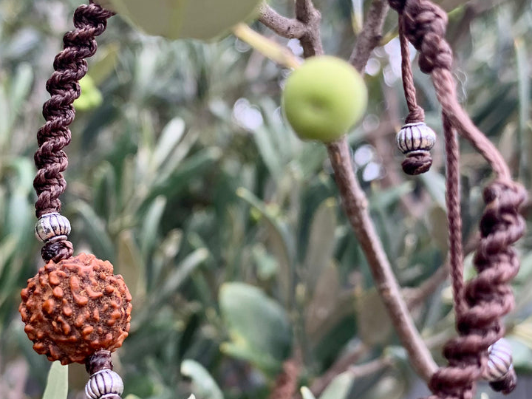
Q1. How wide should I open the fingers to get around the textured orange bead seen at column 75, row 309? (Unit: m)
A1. 0.015 m

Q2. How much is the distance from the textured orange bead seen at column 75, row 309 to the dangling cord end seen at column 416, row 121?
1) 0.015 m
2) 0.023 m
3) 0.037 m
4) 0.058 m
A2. 4) 0.058 m

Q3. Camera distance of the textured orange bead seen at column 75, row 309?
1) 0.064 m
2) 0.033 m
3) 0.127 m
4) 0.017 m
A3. 3) 0.127 m

